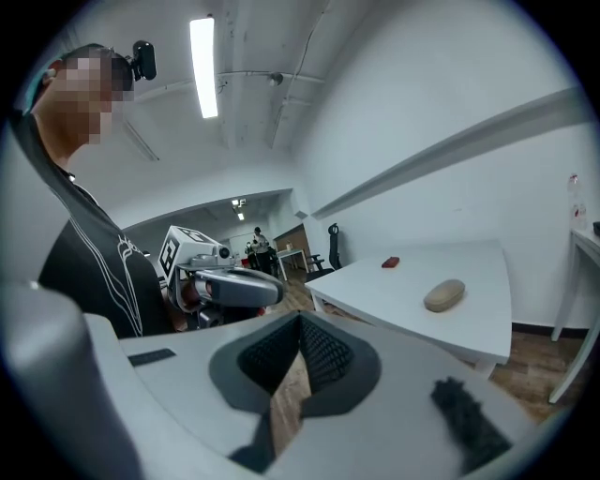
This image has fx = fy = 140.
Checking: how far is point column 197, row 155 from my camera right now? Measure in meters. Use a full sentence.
The distance between the lens and point column 197, row 155 is 2.00 metres.
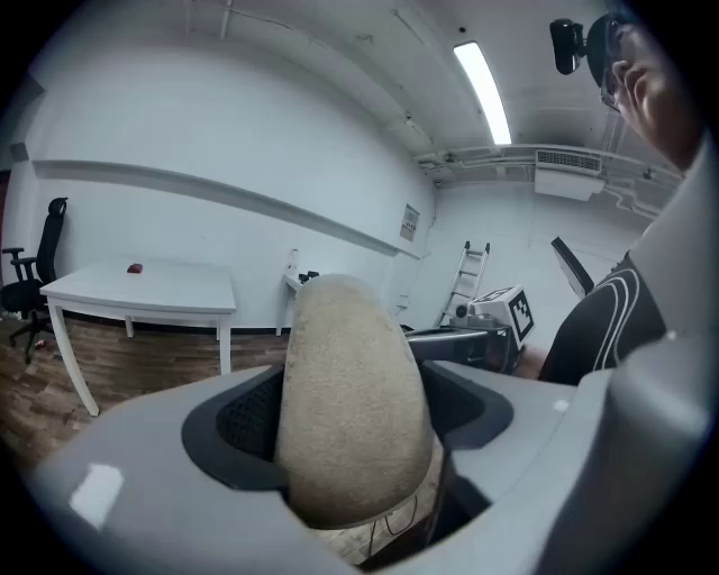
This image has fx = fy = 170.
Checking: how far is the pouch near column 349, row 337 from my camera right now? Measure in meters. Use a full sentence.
The distance between the lens and the pouch near column 349, row 337 is 0.08 metres.
